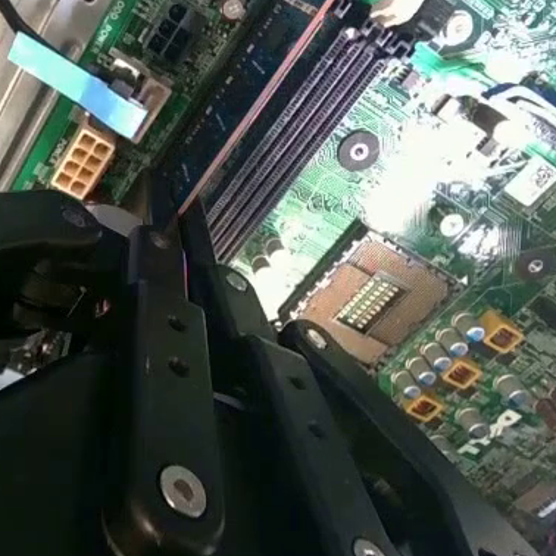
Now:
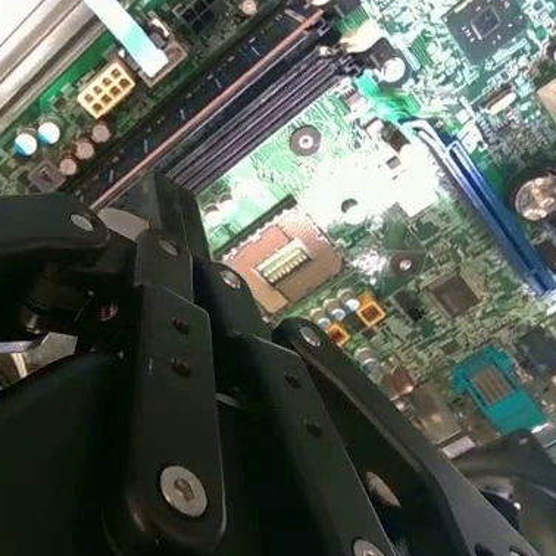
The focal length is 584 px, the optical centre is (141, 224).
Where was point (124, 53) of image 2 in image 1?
[89, 115]
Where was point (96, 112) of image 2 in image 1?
[79, 193]
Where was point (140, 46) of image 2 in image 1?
[103, 103]
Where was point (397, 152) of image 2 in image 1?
[489, 131]
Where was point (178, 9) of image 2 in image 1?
[144, 37]
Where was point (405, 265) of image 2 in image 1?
[535, 266]
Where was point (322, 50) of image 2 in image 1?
[350, 33]
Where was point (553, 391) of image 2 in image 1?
out of view
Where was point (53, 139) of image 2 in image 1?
hidden
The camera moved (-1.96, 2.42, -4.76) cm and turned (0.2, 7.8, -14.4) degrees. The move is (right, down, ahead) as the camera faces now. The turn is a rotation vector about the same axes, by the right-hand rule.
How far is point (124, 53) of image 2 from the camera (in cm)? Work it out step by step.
Same point in image 1: (89, 115)
Lens distortion: small
Corrected for the turn = (89, 115) rotated by (-0.2, -7.8, 14.4) degrees = (38, 95)
Shift in x = 38 - 124 = -86 px
Pixels from centre = 38 - 141 = -103 px
Depth = (focal length * move right - pixels from centre * move ahead) / shift = (584 * (-1.96) - (-103) * (-4.76)) / (-86) = (-1144.64 - 490.28) / (-86) = -1634.92 / (-86) = 19.0 cm
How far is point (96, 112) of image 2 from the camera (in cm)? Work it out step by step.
Same point in image 1: (79, 193)
Lens distortion: small
Corrected for the turn = (79, 193) rotated by (-0.2, -7.8, 14.4) degrees = (8, 169)
Shift in x = 8 - 96 = -88 px
Pixels from centre = 8 - 141 = -133 px
Depth = (focal length * move right - pixels from centre * move ahead) / shift = (584 * (-1.96) - (-133) * (-4.76)) / (-88) = (-1144.64 - 633.08) / (-88) = -1777.72 / (-88) = 20.2 cm
